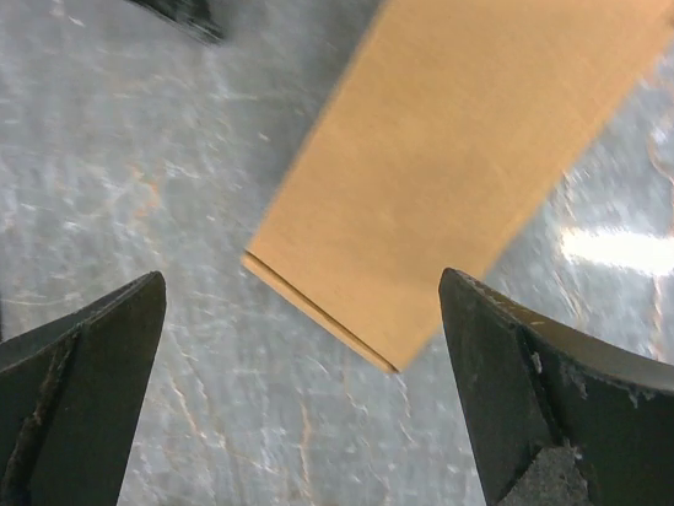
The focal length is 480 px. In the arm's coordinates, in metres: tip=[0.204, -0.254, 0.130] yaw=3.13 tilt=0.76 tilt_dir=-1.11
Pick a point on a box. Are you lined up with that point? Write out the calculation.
Box: at (513, 32)
Going straight down, the gripper lands at: (365, 230)
Error right in the image ≈ 0.054 m
Error up in the image ≈ 0.078 m
Image right, in the arm's axes = (cos(yaw), sin(yaw)) = (cos(3.13), sin(3.13)) = (-1.000, 0.012)
Image up, in the arm's axes = (-sin(yaw), cos(yaw)) = (-0.012, -1.000)
Move = error right × image right + error up × image up = 0.054 × (-1.000, 0.012) + 0.078 × (-0.012, -1.000) = (-0.055, -0.077) m
Goal = tip + move = (0.204, -0.254) + (-0.055, -0.077) = (0.149, -0.331) m
Length of the move = √((-0.055)² + (-0.077)²) = 0.095 m
Lined up (within 0.02 m)? 0.095 ≥ 0.02, so no
